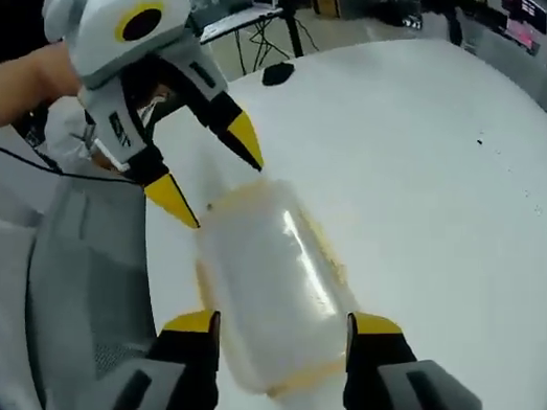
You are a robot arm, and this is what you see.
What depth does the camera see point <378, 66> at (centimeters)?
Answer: Roughly 42.5 cm.
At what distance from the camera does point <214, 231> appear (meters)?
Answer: It's 0.288 m away.
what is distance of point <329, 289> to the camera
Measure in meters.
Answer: The depth is 0.214 m.
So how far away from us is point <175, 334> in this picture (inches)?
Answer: The camera is 2.9 in from point <175, 334>.
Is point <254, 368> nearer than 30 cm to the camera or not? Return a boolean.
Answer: true
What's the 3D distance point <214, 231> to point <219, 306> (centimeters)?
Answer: Roughly 10.1 cm in a straight line.
